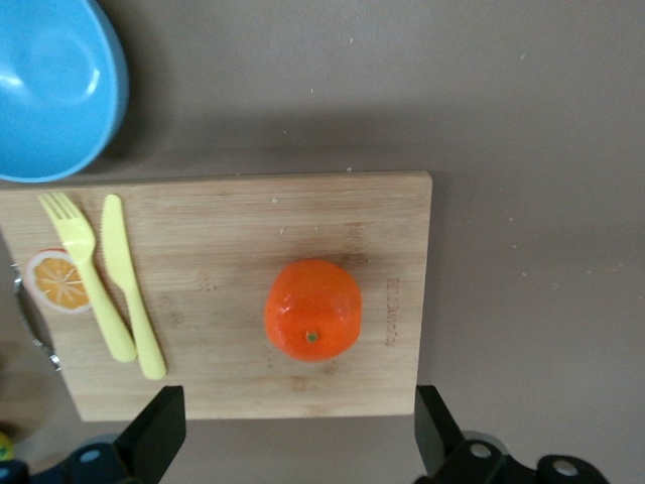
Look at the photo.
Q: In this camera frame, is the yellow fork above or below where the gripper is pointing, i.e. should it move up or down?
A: Up
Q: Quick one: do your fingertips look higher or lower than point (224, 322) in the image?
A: Lower
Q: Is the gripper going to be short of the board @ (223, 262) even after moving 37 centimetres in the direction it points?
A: No
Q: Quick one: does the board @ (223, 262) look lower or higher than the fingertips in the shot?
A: Higher
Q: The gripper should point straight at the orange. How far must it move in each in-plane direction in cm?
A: 0.1 centimetres to the right, then 1.0 centimetres up
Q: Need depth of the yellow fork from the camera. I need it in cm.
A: Roughly 30.6 centimetres
